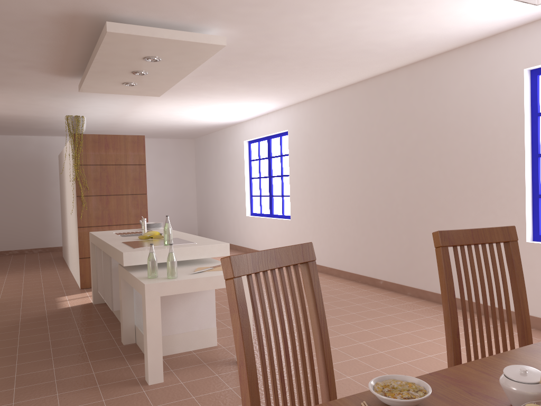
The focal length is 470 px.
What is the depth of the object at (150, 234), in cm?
428.6
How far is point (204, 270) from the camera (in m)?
3.391
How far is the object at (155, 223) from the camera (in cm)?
540.9
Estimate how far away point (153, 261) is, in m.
3.141
